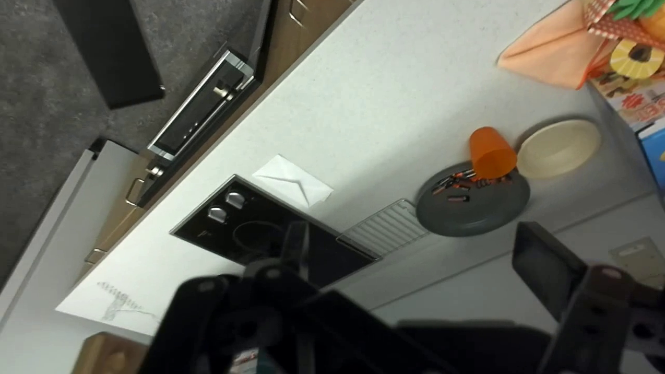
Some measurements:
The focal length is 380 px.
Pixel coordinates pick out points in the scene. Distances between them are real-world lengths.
[request] I'd like to know the distance between the point at (450, 249) and the point at (537, 273).
[reply] 37.2 in
[request] Say which is nearer to the lens: the point at (196, 287) or the point at (276, 53).
[reply] the point at (196, 287)
[request] The point at (537, 273) is how far from the camera?
[reply] 5.5 in
